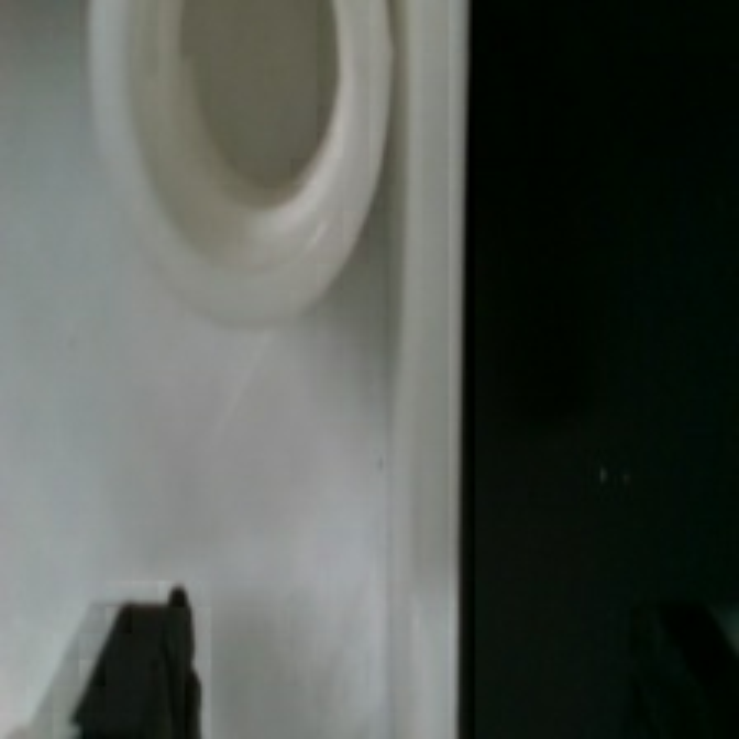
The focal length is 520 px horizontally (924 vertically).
Is it the case that point column 555, row 684 lies farther from the camera than point column 100, row 249? Answer yes or no. Yes.
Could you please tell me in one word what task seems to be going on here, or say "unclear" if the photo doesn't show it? Unclear
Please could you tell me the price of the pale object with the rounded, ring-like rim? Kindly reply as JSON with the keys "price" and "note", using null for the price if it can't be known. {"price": null, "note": "The price can't be told from this photo."}
How far into the scene is point column 654, row 146, counting from the camera (cm)? Number only. 10.0
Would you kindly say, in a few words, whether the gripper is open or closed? Open, fingers apart
